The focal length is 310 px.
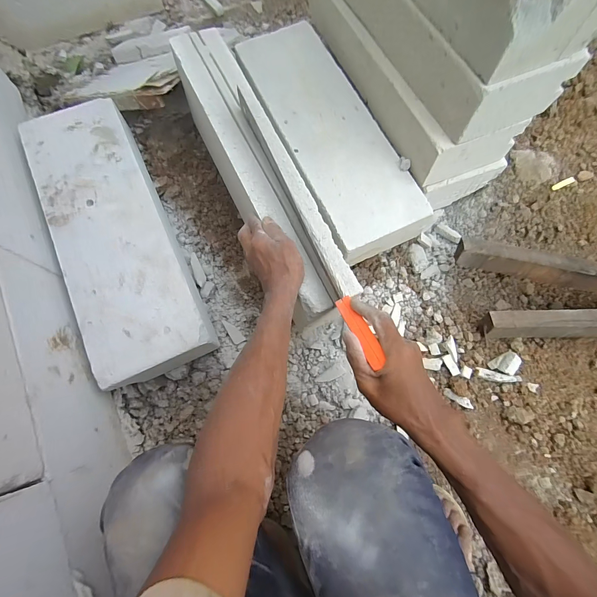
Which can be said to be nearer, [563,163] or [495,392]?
[495,392]

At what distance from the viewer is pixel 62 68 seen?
87.3 centimetres

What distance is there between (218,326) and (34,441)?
341mm

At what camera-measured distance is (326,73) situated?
0.729 metres

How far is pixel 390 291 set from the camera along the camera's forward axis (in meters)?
0.710

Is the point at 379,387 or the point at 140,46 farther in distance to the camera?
the point at 140,46

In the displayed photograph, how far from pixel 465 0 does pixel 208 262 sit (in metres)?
0.626

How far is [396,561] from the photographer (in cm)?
26.4

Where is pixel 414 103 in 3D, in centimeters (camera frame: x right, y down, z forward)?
(22.1, -37.0, 59.4)

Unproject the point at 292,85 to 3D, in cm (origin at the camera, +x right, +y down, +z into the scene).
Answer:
(-1.3, -49.3, 72.1)

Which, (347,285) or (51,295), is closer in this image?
(347,285)

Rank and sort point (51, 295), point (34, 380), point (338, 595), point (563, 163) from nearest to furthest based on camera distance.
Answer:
point (338, 595) < point (34, 380) < point (51, 295) < point (563, 163)

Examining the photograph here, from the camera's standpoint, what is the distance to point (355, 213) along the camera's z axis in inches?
24.57

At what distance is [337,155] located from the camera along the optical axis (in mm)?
663

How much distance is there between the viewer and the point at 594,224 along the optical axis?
2.473ft

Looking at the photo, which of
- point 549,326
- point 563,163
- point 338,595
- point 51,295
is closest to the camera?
point 338,595

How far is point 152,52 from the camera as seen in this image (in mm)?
855

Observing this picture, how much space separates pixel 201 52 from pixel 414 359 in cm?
66.9

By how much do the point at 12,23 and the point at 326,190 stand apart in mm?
906

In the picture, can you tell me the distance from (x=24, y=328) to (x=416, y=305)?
2.345ft

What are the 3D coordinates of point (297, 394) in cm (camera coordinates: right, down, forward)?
(-0.2, 20.2, 66.1)

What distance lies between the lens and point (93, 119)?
0.665 m

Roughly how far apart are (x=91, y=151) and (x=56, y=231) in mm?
186
